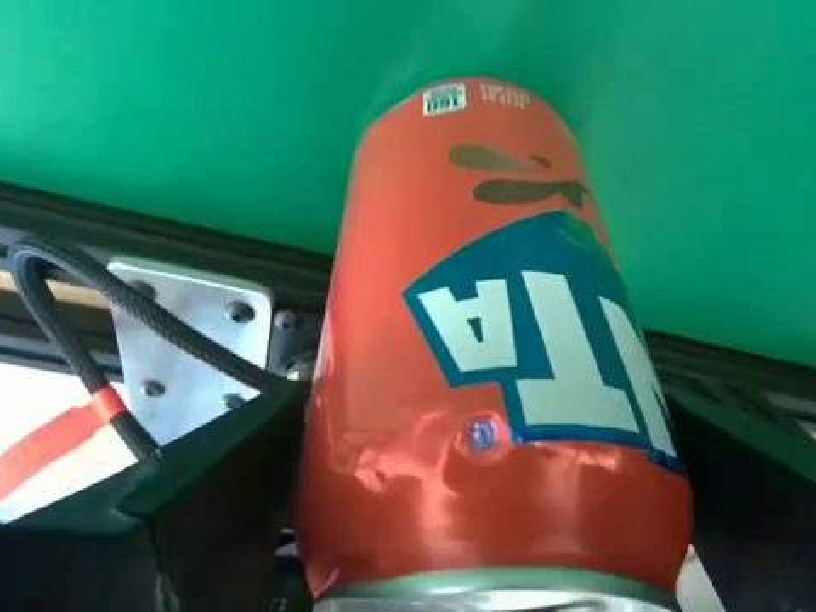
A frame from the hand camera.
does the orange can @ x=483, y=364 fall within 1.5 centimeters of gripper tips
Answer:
nope
